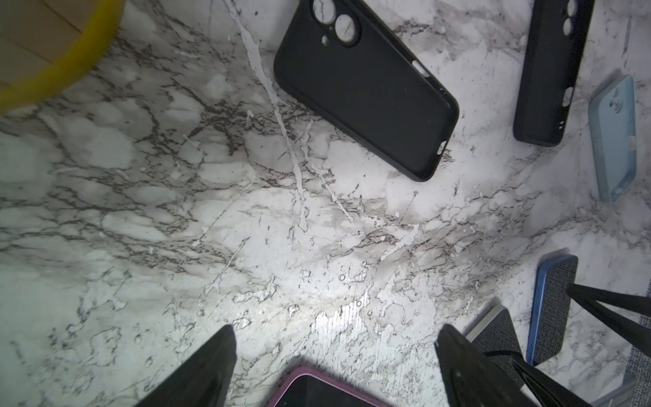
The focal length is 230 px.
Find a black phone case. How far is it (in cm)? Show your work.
Location: (358, 81)
Endpoints: (290, 23), (451, 134)
Apparent size = sqrt((451 - 290)^2 + (134 - 23)^2) = 196 px
True size ≈ 15.4 cm
Distance = focal length * true size / apparent size = 230 * 15.4 / 196 = 18.1 cm
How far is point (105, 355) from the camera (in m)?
0.14
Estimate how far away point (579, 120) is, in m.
0.28
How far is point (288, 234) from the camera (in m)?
0.17
